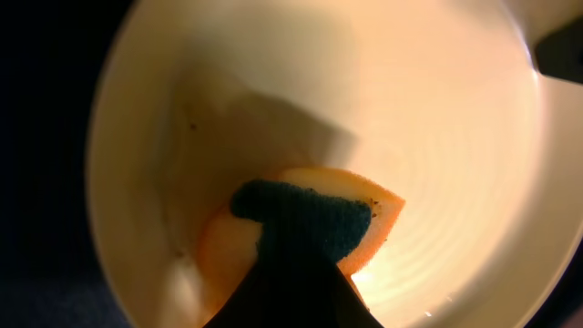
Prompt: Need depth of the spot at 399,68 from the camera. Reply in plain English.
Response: It's roughly 10.4 cm from the lens.

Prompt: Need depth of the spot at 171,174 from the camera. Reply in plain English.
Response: It's roughly 9.2 cm from the lens.

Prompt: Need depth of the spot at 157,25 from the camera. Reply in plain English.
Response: It's roughly 8.6 cm from the lens.

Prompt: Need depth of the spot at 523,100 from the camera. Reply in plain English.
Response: It's roughly 11.9 cm from the lens.

